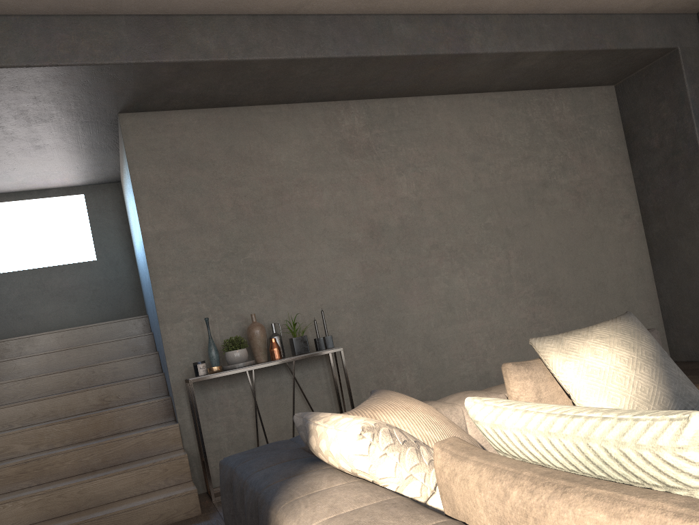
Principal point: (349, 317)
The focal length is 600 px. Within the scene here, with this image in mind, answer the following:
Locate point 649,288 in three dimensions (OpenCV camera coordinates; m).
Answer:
(2.91, -0.29, 5.84)

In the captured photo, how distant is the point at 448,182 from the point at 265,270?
5.89ft

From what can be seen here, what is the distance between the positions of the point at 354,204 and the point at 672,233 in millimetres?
3051

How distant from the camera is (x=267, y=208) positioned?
4.60 meters

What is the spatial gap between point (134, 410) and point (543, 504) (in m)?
4.01

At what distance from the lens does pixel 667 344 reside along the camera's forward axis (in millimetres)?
5867

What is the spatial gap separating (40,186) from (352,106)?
9.67 feet

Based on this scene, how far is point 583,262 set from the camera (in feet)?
18.4

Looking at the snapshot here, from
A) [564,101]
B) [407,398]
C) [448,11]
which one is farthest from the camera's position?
[564,101]

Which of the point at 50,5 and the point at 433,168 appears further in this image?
the point at 433,168

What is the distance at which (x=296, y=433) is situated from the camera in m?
4.53

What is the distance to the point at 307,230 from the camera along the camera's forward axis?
469 centimetres

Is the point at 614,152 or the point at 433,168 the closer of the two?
the point at 433,168

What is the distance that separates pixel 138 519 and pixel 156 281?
1.62 m

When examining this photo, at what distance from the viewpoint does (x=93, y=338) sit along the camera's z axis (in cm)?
537

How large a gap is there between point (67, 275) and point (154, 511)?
9.62 feet

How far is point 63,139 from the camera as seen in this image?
4.55 meters

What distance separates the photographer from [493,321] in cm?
521

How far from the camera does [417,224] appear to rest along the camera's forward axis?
503 cm

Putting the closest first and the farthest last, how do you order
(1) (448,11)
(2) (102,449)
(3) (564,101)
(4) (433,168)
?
(2) (102,449), (1) (448,11), (4) (433,168), (3) (564,101)

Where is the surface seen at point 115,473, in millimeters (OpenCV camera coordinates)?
(-1474, 979, 3799)

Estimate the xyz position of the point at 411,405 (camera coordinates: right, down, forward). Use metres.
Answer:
(0.21, 0.30, 2.05)
